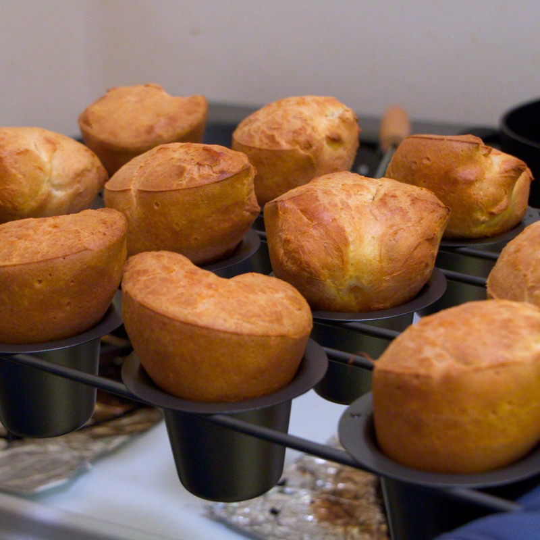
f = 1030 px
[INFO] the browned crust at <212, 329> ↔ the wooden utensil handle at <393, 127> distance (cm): 47.0
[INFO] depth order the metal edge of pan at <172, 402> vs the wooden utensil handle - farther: wooden utensil handle
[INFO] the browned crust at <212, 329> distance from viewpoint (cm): 37.2
